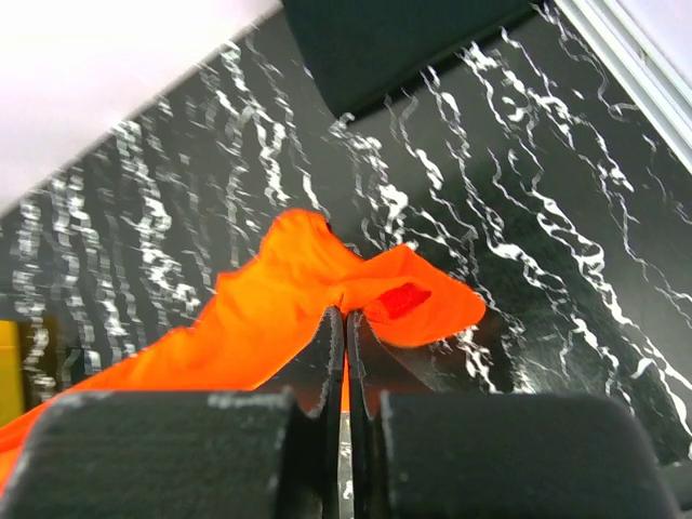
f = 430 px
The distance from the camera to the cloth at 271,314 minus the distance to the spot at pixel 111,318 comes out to -5.3 inches.
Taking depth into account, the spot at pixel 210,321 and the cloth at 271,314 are 3.3 inches apart.
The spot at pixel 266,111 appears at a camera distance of 22.9 inches.
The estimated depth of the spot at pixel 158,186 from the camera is 24.8 inches.
